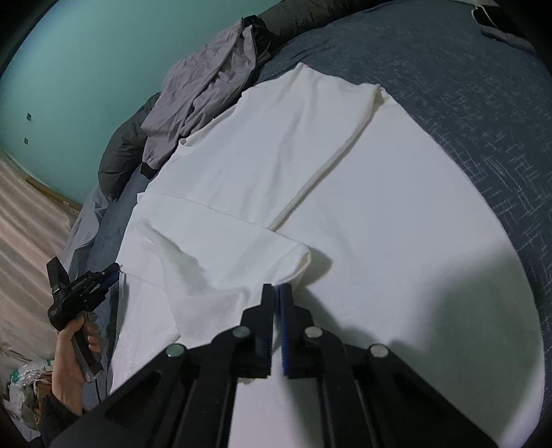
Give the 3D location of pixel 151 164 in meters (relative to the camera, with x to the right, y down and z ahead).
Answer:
(-0.334, -0.195, 0.481)

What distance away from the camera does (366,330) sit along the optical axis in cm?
9.0

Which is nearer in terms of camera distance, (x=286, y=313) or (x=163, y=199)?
(x=286, y=313)

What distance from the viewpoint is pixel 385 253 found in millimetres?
102

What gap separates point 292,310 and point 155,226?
27.8 centimetres

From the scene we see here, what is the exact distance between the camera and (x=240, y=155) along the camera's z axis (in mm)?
236

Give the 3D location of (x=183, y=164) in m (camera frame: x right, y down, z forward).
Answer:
(-0.172, -0.135, 0.356)

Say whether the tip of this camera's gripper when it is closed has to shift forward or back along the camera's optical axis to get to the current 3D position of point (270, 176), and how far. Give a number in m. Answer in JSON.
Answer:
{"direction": "forward", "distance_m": 0.054}

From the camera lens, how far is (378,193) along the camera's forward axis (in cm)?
12.0

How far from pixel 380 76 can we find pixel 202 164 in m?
0.28

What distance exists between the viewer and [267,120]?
0.789 ft

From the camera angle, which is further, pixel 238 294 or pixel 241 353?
pixel 238 294

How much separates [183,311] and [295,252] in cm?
10.3

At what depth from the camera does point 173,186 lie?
0.33 metres

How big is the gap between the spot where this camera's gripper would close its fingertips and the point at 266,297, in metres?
0.02

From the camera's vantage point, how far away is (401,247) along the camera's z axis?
3.84 inches

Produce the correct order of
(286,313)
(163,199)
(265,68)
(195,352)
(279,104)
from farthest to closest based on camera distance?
1. (265,68)
2. (163,199)
3. (279,104)
4. (286,313)
5. (195,352)

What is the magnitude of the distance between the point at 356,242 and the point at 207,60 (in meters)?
0.68

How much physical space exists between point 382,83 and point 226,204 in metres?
0.22

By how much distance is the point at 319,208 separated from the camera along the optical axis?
14.4cm

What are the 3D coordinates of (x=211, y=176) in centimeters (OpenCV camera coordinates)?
(-8.1, -7.5, 25.4)

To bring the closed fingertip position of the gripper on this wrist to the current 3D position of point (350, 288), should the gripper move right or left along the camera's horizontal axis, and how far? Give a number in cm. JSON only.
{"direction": "right", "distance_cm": 3.8}

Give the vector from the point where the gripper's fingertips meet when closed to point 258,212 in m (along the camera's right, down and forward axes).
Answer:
(-0.015, -0.056, 0.043)

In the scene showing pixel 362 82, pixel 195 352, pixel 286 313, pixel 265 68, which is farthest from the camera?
pixel 265 68

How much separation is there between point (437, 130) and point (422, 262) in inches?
4.08

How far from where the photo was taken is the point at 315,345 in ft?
0.23
